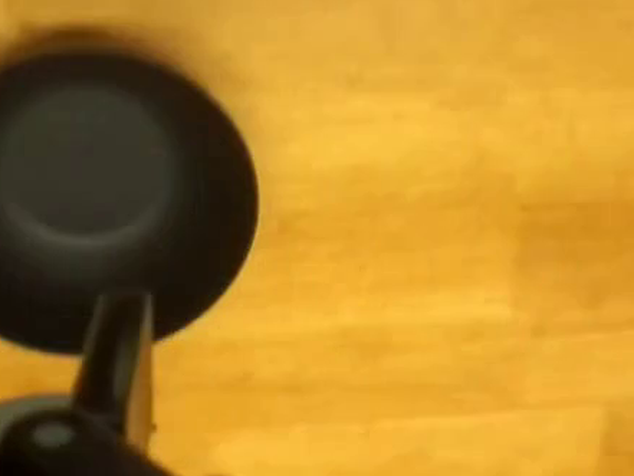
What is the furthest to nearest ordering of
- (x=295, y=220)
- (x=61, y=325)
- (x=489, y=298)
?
(x=489, y=298) > (x=295, y=220) > (x=61, y=325)

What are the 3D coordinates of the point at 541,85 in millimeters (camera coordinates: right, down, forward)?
(126, -87, 609)

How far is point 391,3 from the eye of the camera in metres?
0.570

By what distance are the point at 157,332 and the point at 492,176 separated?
0.218m

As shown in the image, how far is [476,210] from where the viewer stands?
25.05 inches

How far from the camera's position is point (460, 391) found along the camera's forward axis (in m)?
0.694

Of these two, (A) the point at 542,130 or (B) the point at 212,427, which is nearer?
(A) the point at 542,130

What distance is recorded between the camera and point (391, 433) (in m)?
0.698

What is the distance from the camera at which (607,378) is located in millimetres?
713

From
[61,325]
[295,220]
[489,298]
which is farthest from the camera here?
[489,298]

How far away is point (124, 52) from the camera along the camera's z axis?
0.512 metres

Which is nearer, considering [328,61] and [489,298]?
[328,61]

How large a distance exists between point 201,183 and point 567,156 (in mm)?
219

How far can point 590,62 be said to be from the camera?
23.98 inches

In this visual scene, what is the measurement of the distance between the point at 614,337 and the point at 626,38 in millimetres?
199

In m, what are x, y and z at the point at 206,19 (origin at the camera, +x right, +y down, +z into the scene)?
(-0.059, -0.116, 0.552)

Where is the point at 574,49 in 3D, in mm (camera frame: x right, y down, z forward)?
(143, -106, 603)

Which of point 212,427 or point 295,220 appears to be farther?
point 212,427

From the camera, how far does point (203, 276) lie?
1.854 feet

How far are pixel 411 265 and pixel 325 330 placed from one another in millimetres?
66

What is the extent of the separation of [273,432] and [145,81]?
10.13 inches

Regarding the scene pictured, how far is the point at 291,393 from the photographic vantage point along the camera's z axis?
0.667 m

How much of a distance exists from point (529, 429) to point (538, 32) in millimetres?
272
